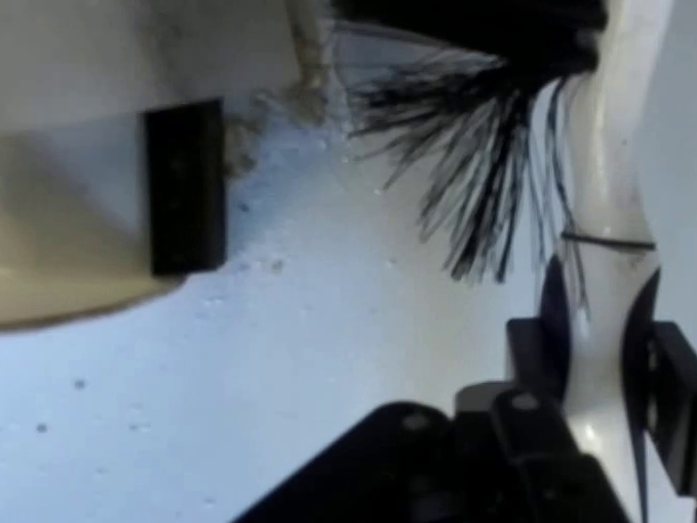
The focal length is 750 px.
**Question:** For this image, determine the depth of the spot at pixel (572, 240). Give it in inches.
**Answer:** 5.9 inches.

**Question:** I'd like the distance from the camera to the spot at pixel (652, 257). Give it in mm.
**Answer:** 150 millimeters.

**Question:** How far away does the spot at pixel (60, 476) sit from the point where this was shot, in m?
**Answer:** 0.156 meters.

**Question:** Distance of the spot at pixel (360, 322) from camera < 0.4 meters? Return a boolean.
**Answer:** True

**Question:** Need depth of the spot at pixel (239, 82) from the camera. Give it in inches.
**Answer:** 6.2 inches.

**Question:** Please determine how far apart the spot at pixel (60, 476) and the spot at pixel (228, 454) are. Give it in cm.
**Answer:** 3.3 centimeters.

